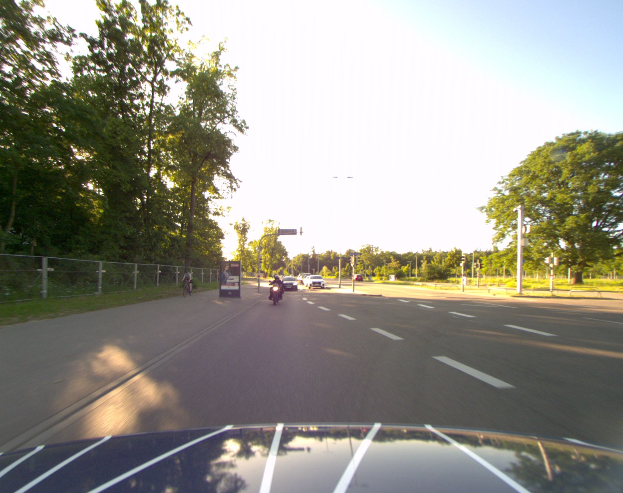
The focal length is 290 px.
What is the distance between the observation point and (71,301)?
39.5ft

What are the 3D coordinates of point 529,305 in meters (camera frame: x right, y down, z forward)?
(10.46, 2.98, 15.03)

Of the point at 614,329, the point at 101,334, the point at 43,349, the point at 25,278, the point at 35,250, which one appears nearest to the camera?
the point at 43,349

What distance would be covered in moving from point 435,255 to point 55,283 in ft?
184

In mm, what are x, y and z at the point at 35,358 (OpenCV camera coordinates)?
(-5308, 2128, 4741)

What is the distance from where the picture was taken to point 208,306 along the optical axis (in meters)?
13.8

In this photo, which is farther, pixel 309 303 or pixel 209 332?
pixel 309 303

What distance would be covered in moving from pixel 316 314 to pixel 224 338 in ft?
17.2

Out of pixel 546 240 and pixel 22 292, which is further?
pixel 546 240

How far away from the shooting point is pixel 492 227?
49.5 meters

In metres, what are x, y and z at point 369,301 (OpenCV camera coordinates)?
(3.27, 3.28, 17.03)

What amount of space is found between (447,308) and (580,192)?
39293 mm

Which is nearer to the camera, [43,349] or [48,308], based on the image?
[43,349]

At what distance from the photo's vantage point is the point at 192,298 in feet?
55.8

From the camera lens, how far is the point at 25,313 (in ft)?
28.5

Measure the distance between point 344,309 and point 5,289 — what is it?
14929mm

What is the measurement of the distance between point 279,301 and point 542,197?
3971 cm

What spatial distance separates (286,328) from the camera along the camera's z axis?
846cm

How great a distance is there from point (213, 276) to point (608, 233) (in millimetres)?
51734

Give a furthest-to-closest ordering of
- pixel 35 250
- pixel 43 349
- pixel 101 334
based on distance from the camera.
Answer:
pixel 35 250
pixel 101 334
pixel 43 349

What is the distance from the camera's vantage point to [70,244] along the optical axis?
17.1 m

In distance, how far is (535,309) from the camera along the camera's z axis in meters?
13.6

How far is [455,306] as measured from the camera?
14442 millimetres
